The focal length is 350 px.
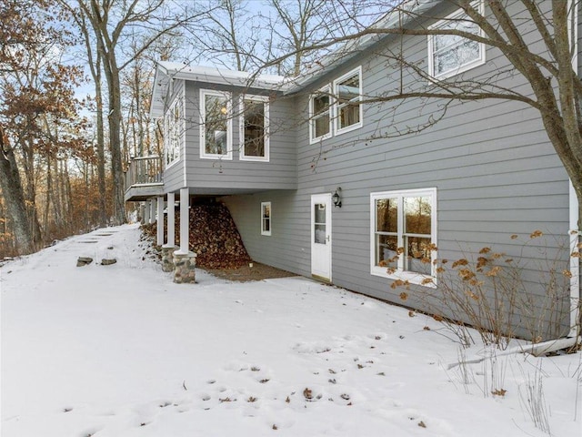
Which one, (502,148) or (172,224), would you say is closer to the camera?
(502,148)

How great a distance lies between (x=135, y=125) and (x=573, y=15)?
75.8 feet

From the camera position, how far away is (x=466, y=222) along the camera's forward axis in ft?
15.8

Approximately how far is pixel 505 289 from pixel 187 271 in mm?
6137

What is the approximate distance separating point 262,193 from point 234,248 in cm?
238

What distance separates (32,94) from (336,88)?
403 inches

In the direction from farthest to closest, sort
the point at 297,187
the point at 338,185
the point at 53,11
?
the point at 53,11
the point at 297,187
the point at 338,185

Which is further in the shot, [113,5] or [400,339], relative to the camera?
[113,5]

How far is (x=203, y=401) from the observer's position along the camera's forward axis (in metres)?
2.75

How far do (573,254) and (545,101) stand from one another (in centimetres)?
142

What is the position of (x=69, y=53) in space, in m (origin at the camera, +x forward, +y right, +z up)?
(14.61, -9.37, 6.98)

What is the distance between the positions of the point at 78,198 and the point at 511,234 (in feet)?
79.3

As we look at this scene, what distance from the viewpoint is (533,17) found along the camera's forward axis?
2.80 metres

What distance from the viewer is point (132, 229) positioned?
508 inches

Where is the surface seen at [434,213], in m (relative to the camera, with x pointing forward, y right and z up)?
(5.27, 2.18, 0.08)

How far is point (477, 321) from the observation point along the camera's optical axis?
425 centimetres

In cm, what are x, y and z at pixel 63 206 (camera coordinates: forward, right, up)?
(2177, -1435, 77)

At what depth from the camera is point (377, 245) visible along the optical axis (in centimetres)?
644

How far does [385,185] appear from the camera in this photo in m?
6.18

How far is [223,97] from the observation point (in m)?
8.07

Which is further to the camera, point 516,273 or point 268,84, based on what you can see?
point 268,84

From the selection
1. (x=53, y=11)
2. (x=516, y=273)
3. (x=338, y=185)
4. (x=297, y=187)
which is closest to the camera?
(x=516, y=273)

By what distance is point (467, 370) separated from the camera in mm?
3115
